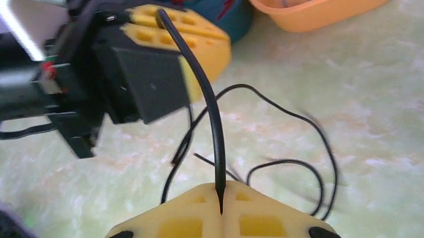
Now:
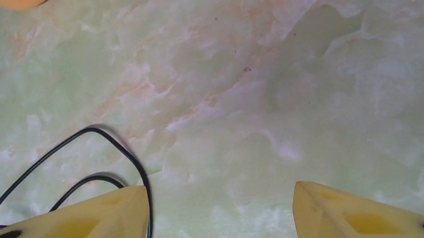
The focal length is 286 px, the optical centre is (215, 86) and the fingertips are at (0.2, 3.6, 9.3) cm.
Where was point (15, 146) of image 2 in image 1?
[241, 115]
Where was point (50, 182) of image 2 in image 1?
[257, 150]
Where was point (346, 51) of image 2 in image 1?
out of view
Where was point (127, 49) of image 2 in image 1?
[357, 91]
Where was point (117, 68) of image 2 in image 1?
[343, 100]
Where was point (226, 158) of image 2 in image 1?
[407, 207]
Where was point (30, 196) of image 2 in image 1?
[239, 151]
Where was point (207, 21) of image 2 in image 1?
out of view
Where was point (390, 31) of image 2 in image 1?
out of view
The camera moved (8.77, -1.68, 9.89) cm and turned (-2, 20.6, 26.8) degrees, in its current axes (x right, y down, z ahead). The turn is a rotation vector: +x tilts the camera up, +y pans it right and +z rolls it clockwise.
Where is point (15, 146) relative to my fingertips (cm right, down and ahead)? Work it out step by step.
In image 1: (241, 115)
Lens distortion: small
With the camera's turn undone = (241, 115) rotated by (2, -20.6, -26.8) degrees = (149, 115)
Shift in x = 149 - 15 = 134 px
Pixels from centre = 149 - 215 = -66 px
Depth = (focal length * move right - pixels from centre * move ahead) / shift = (286 * 8.77 - (-66) * 9.89) / 134 = (2508.22 - (-652.74)) / 134 = 3160.96 / 134 = 23.6 cm
Right of the camera ~ -16.7 cm
Down from the camera ~ 5.0 cm
Offset = (right, down, depth) - fingertips = (-16.7, 5.0, 23.6) - (0.2, 3.6, 9.3) = (-16.9, 1.4, 14.3) cm
If I closed now, would that point be between the fingertips? no
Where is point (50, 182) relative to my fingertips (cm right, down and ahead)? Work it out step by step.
In image 1: (257, 150)
Lens distortion: small
With the camera's turn undone = (257, 150) rotated by (2, -20.6, -26.8) degrees = (179, 138)
Shift in x = 179 - 50 = 129 px
Pixels from centre = 179 - 215 = -36 px
Depth = (focal length * move right - pixels from centre * move ahead) / shift = (286 * 8.77 - (-36) * 9.89) / 129 = (2508.22 - (-356.04)) / 129 = 2864.26 / 129 = 22.2 cm
Right of the camera ~ -13.0 cm
Down from the camera ~ 7.6 cm
Offset = (right, down, depth) - fingertips = (-13.0, 7.6, 22.2) - (0.2, 3.6, 9.3) = (-13.2, 4.0, 12.9) cm
If I closed now, would that point be between the fingertips? no
